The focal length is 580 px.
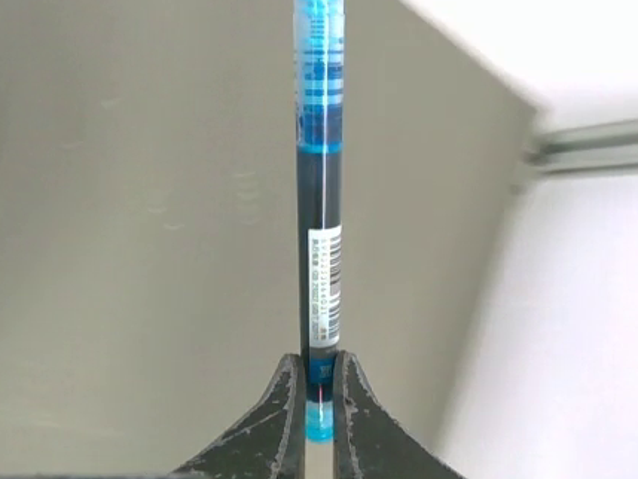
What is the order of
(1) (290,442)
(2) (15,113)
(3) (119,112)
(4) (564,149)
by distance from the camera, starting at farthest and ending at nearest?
(4) (564,149) → (3) (119,112) → (2) (15,113) → (1) (290,442)

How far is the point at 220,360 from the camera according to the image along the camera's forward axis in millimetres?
325

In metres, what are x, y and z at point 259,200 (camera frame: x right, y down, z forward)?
(-0.033, -0.022, 0.335)

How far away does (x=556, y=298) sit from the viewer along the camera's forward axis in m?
0.459

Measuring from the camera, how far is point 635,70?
0.378 metres

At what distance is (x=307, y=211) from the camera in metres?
0.126

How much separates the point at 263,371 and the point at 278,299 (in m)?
0.043

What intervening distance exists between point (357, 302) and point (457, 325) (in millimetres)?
91

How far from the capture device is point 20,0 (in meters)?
0.273

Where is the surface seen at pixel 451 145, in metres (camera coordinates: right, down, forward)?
(0.092, -0.065, 0.408)

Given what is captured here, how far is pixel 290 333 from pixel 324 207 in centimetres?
23.1

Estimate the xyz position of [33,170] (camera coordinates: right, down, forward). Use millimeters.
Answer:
(-132, -32, 276)

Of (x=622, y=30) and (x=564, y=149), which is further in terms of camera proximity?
(x=564, y=149)

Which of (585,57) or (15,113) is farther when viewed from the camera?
(585,57)

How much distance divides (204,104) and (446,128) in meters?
0.173

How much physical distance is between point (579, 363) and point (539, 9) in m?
0.247

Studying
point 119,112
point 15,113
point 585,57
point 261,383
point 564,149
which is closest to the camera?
point 15,113

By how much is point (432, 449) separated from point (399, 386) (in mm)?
62

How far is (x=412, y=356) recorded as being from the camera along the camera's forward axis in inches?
15.59

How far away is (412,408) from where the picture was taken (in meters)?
0.398

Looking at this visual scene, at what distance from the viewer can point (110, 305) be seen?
294mm

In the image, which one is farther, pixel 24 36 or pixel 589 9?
pixel 589 9

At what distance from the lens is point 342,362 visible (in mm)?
132
